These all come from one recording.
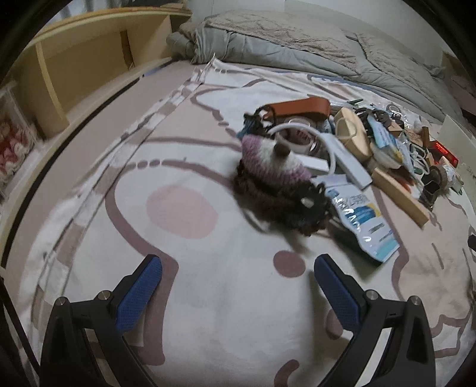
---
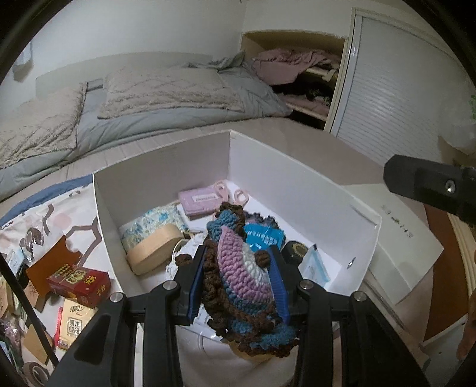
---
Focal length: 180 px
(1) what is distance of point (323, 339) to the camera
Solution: ~0.043 m
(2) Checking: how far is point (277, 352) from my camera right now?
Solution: ~0.076 m
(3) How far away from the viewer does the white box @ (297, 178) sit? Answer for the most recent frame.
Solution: ~0.268 m
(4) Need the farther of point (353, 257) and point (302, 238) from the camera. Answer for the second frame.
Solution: point (302, 238)
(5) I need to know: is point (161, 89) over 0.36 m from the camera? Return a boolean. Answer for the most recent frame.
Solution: true
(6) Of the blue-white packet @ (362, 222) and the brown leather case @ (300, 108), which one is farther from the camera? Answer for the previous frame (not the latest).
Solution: the brown leather case
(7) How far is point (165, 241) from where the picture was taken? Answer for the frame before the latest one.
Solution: ~0.124 m
